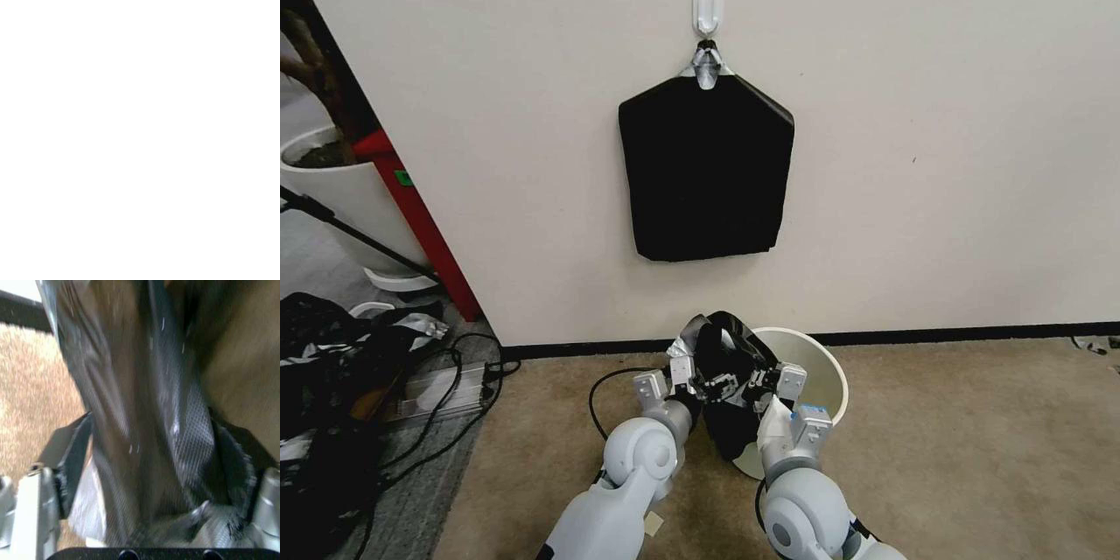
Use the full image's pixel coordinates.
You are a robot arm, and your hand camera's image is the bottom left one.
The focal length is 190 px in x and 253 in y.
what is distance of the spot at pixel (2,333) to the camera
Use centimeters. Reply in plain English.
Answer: The camera sees the spot at pixel (2,333) at a depth of 31.1 cm.
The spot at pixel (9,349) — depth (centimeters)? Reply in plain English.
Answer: The spot at pixel (9,349) lies at roughly 31.2 cm from the camera.
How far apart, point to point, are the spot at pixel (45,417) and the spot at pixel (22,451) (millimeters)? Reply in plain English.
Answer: The distance separating the spot at pixel (45,417) and the spot at pixel (22,451) is roughly 56 mm.
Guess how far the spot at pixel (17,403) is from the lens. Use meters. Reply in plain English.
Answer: The depth of the spot at pixel (17,403) is 0.298 m.
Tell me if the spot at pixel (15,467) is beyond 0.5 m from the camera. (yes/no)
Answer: No.
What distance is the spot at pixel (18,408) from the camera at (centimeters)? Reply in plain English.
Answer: The depth of the spot at pixel (18,408) is 29.6 cm.
